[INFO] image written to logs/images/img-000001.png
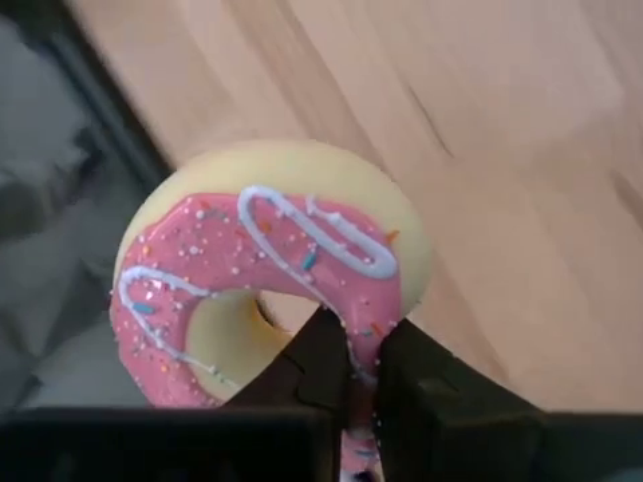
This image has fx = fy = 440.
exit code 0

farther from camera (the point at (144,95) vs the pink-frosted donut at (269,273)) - the point at (144,95)
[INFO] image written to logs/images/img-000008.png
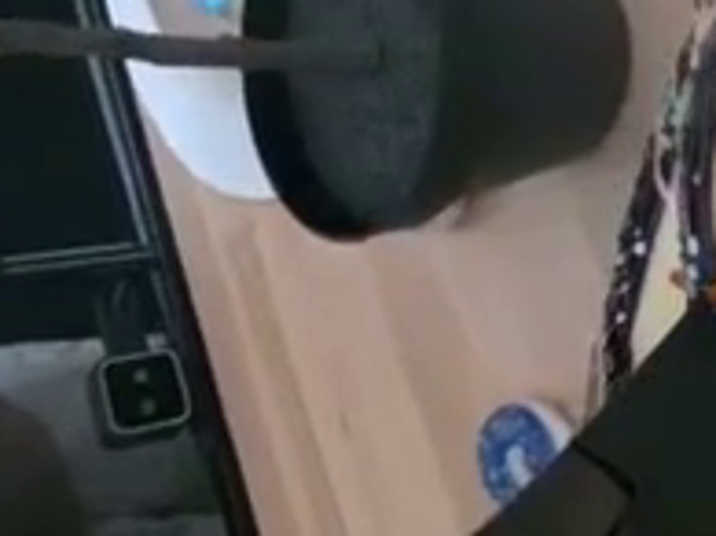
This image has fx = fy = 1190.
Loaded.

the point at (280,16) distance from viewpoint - 444 millimeters
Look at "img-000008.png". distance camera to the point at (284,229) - 644 millimeters
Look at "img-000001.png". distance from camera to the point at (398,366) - 71 millimeters
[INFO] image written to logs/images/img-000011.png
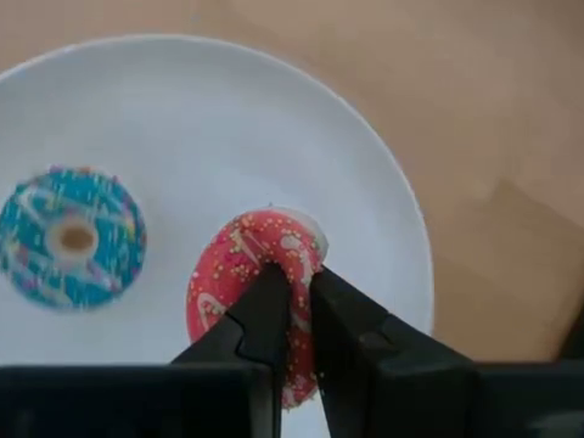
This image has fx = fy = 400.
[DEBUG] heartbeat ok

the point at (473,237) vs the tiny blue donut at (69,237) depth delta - 75 millimeters
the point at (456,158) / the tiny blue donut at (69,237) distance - 171 millimeters
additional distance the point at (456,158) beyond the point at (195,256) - 50 millimeters
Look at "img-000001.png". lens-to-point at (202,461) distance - 35 millimeters
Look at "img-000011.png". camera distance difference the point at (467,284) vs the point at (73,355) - 68 millimeters
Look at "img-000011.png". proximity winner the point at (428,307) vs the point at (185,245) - the point at (185,245)
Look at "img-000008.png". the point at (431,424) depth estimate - 548 millimeters
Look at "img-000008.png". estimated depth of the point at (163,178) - 764 millimeters
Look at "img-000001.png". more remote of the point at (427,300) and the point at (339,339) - the point at (427,300)
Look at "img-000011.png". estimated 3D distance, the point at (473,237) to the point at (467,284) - 24 millimeters
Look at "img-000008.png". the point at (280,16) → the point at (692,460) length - 390 millimeters
